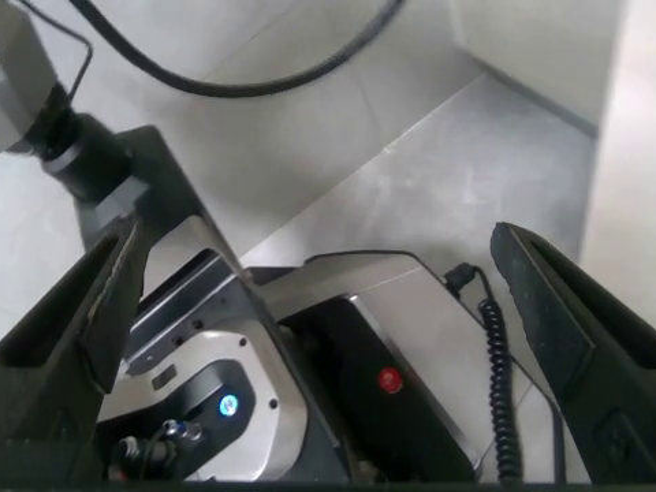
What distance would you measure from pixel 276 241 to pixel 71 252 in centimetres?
41.4

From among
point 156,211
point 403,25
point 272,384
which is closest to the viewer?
point 272,384

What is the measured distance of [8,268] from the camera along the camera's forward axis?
0.77 metres

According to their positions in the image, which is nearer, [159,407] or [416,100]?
[159,407]

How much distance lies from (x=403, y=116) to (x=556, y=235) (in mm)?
372

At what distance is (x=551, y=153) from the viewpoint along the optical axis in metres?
0.81

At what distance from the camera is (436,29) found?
0.83 meters

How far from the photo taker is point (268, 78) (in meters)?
0.75

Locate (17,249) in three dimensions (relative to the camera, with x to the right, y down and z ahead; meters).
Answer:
(-0.553, 0.006, 0.755)

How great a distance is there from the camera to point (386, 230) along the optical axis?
88.2 centimetres

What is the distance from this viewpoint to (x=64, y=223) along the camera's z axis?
75.8 centimetres

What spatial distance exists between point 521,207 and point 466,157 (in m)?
0.15

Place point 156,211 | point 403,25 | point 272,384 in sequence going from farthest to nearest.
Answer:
1. point 403,25
2. point 156,211
3. point 272,384

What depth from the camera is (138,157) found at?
1.758ft

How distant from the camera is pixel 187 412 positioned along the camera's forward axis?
15.83 inches

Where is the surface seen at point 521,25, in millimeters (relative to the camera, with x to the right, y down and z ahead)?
(286, -329, 694)

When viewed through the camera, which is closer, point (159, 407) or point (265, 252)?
point (159, 407)

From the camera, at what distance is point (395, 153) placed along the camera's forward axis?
0.95m

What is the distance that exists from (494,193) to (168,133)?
0.57 meters

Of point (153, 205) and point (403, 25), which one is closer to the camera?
point (153, 205)

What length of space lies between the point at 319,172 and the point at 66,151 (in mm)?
544

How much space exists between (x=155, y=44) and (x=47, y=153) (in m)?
0.26

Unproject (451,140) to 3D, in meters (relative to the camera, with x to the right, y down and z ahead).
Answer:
(0.240, -0.208, 0.906)
